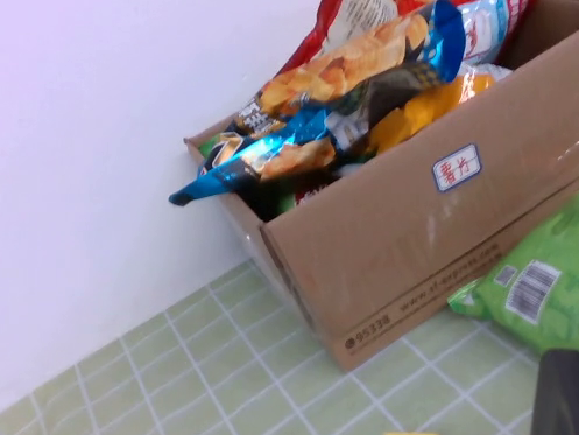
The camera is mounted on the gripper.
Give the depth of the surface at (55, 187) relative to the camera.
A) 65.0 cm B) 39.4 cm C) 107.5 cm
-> A
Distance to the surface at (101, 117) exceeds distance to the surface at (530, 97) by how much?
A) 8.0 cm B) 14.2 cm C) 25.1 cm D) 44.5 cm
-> B
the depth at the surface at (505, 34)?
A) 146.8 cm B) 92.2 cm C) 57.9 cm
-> C
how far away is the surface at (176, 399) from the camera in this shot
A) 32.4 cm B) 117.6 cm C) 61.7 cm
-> C
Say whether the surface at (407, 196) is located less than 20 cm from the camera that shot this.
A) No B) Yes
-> A
